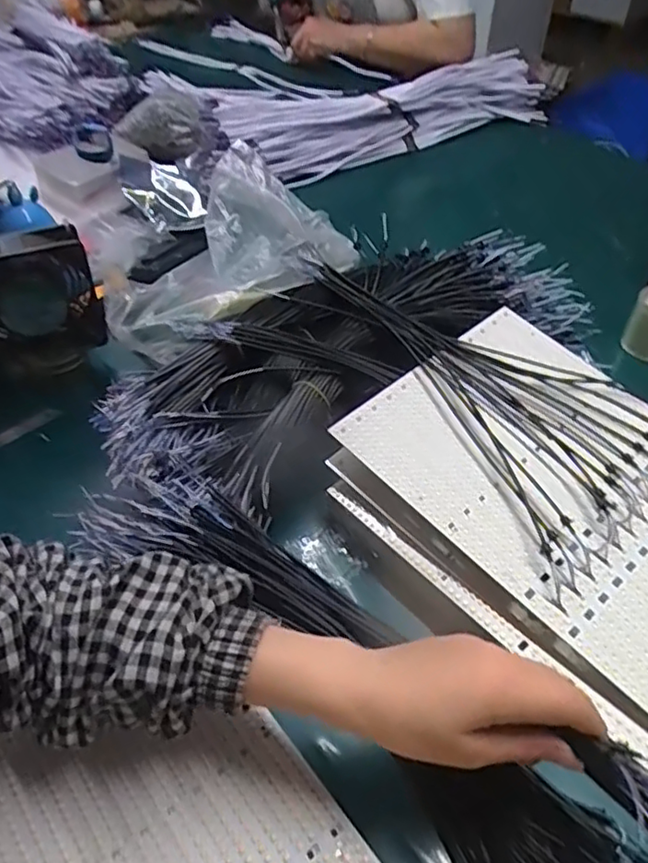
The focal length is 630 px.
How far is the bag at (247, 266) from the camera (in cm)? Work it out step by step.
Endpoints: (299, 199), (153, 362)
True span ≈ 24.1 cm
Span in pixels = √((299 − 153)² + (362 − 199)²) = 219 px
Depth = focal length × true span ÷ span in pixels = 630 × 24.1 ÷ 219 = 69.3 cm
